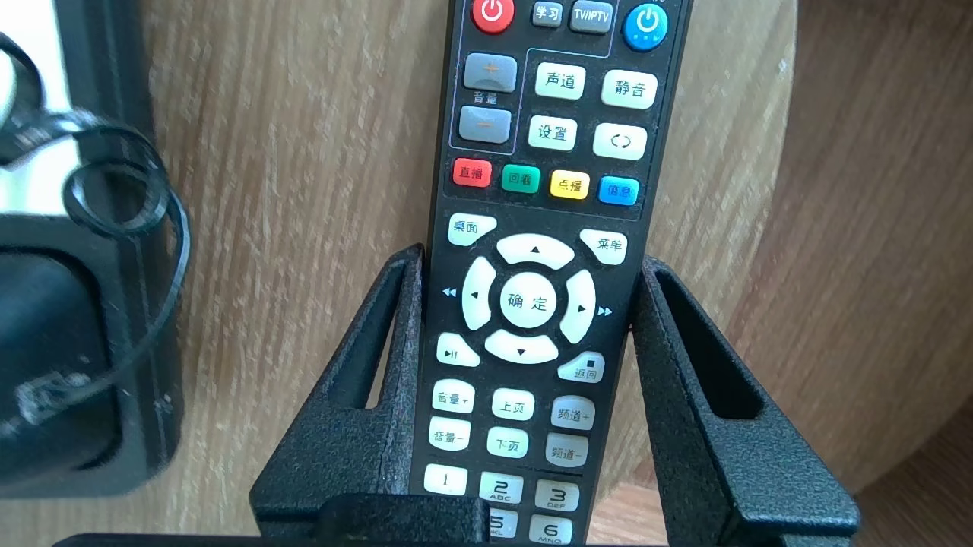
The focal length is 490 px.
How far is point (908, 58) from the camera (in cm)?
20.0
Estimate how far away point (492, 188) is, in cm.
10.5
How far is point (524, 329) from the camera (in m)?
0.112
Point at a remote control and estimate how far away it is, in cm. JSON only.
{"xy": [562, 69], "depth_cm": 9.8}
